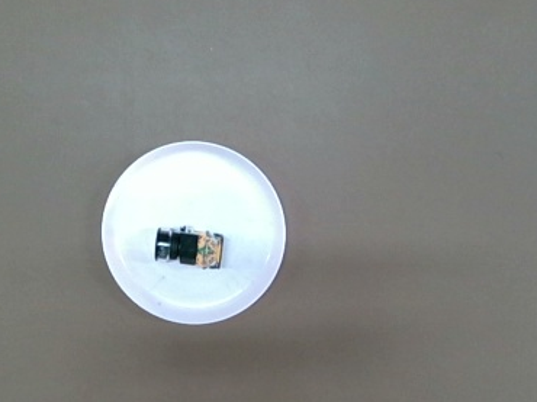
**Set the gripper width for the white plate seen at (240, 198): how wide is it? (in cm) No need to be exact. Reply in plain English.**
The width of the white plate seen at (240, 198) is 19 centimeters.

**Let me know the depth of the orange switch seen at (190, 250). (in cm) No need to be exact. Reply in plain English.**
The range from the camera to the orange switch seen at (190, 250) is 56 centimeters.

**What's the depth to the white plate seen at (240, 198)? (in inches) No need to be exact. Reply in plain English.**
The camera sees the white plate seen at (240, 198) at a depth of 23 inches.

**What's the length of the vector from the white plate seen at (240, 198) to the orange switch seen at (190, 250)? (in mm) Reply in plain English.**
The actual distance between the white plate seen at (240, 198) and the orange switch seen at (190, 250) is close to 75 millimeters.

